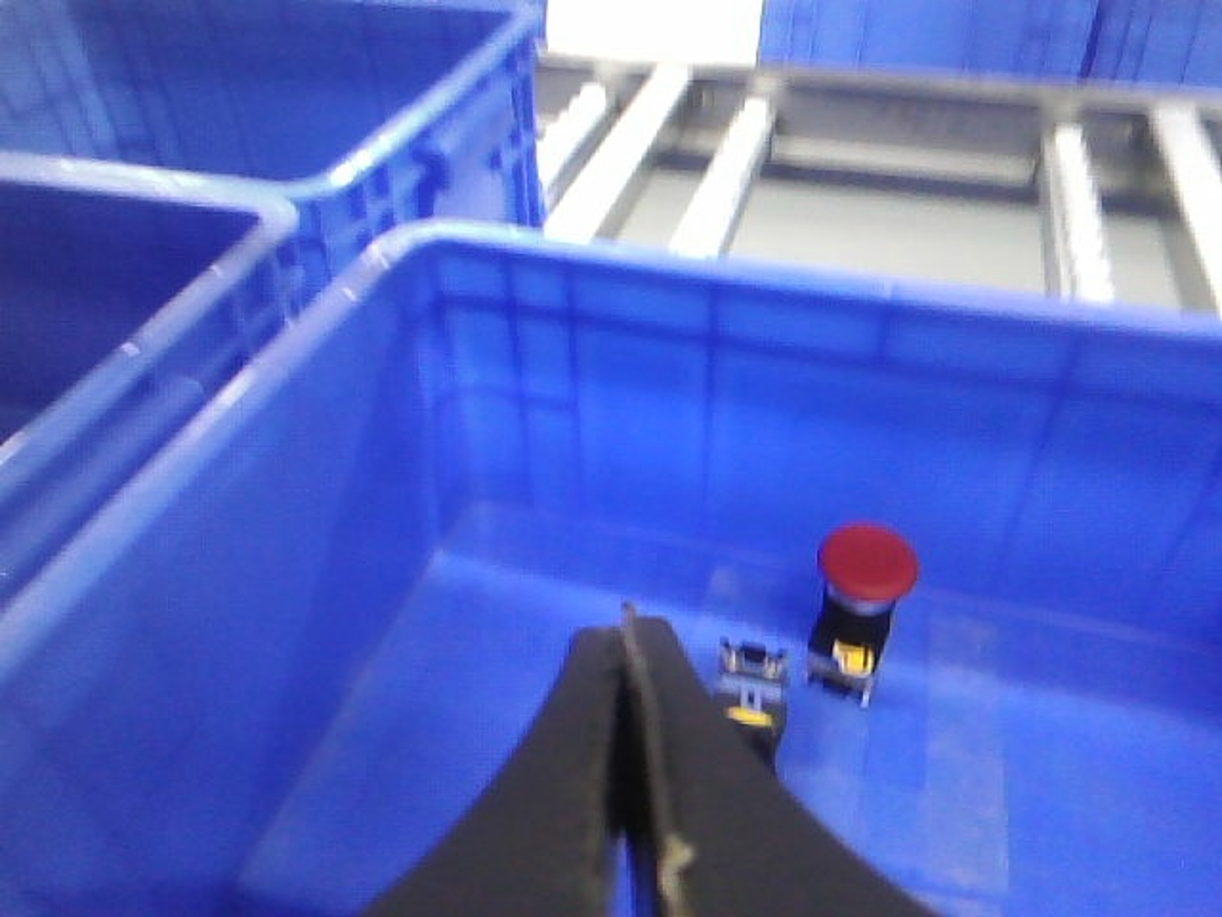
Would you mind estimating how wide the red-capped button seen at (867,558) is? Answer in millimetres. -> about 36 millimetres
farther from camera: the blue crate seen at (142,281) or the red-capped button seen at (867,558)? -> the blue crate
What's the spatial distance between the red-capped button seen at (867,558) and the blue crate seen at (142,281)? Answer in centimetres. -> about 36.6 centimetres
